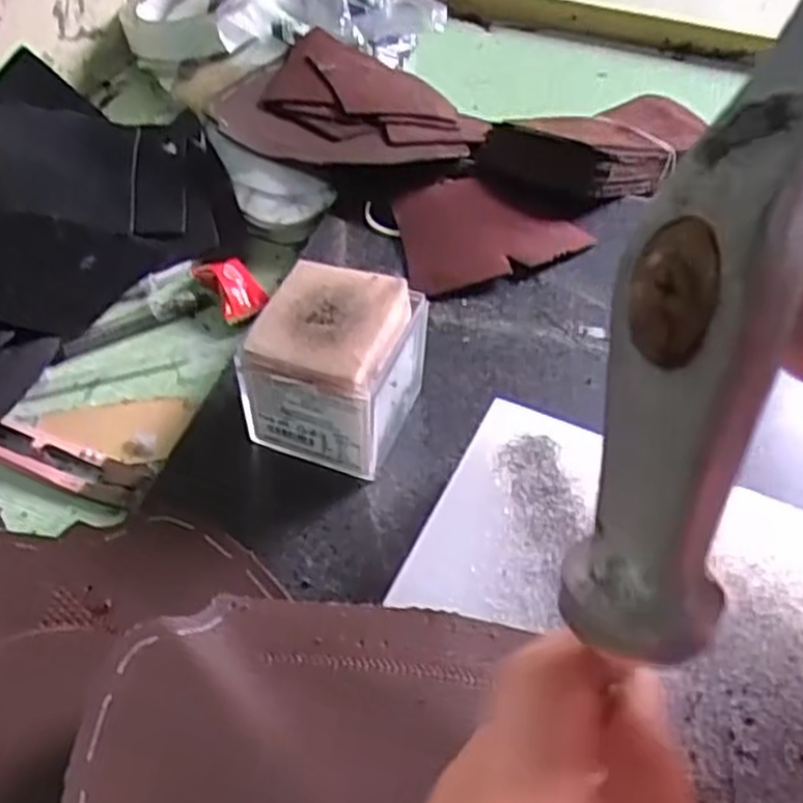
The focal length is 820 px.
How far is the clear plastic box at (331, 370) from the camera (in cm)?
31.9
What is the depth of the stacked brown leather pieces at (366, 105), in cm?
48.0
